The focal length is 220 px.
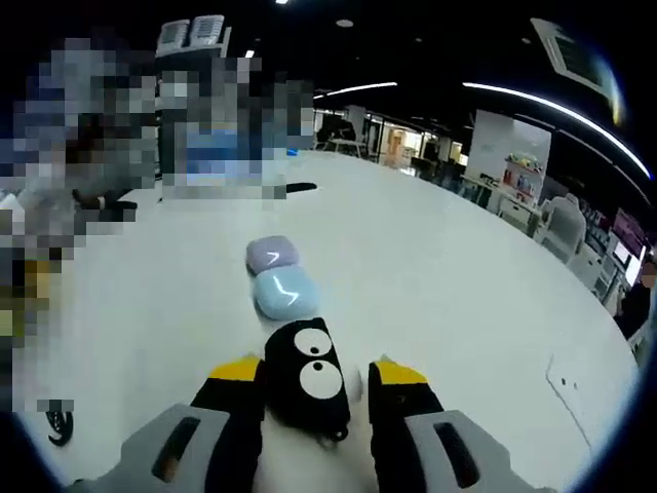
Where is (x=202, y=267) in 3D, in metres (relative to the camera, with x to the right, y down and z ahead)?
(-0.125, 0.008, 0.207)

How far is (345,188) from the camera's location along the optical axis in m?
0.52

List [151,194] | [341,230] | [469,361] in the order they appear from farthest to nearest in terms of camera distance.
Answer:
[151,194] > [341,230] > [469,361]

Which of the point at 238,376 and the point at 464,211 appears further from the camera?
the point at 464,211

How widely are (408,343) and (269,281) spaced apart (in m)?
0.12

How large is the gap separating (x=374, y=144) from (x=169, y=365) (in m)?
6.00

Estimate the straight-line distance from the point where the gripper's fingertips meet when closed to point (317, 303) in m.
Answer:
0.05

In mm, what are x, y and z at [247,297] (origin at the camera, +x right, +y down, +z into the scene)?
(-64, 33, 181)

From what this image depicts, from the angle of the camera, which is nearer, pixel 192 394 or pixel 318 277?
pixel 192 394

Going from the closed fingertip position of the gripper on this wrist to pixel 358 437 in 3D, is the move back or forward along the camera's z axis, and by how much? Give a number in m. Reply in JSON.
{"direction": "back", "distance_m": 0.035}

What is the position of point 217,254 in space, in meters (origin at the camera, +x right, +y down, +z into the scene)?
(-0.119, -0.007, 0.230)

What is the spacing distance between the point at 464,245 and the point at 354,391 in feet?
1.07

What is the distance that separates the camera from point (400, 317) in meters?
0.18

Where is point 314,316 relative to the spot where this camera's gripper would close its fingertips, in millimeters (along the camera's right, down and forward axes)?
(-16, -9, 44)

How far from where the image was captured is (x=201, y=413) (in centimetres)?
5.3

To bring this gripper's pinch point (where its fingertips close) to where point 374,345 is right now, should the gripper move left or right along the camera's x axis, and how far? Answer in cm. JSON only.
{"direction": "right", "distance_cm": 2.9}

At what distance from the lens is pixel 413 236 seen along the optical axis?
32.1 cm

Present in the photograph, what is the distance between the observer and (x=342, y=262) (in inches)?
9.48

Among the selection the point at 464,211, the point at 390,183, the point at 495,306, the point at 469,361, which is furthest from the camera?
the point at 390,183

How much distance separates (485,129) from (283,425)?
529.1cm

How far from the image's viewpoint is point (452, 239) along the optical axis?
333mm

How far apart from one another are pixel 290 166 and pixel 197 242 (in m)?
0.56

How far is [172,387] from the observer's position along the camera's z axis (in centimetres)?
9.9

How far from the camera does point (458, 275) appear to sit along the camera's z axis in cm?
24.0

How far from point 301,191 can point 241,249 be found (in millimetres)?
253

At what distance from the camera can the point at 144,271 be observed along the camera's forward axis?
0.19 metres

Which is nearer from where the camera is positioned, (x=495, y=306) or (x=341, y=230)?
(x=495, y=306)
